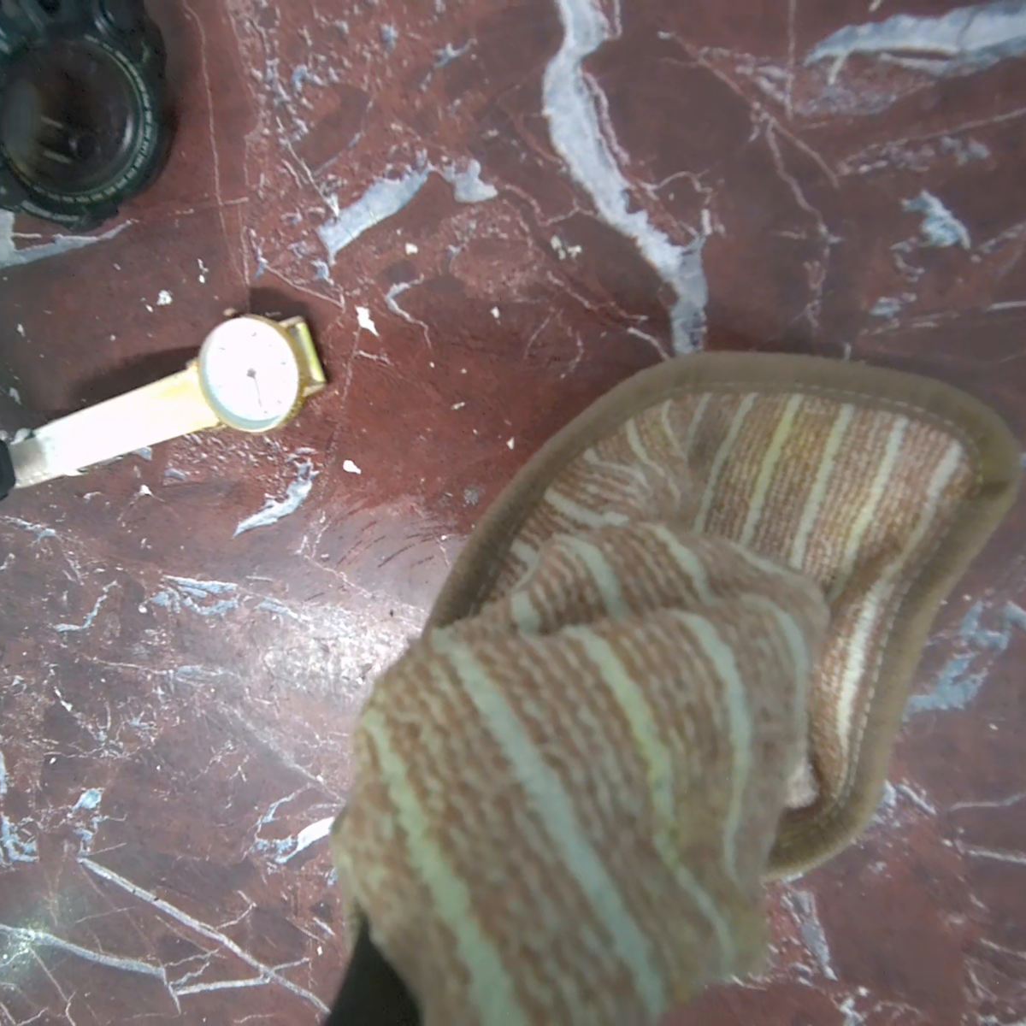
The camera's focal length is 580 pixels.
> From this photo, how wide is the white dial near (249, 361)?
Roughly 2.9 cm.
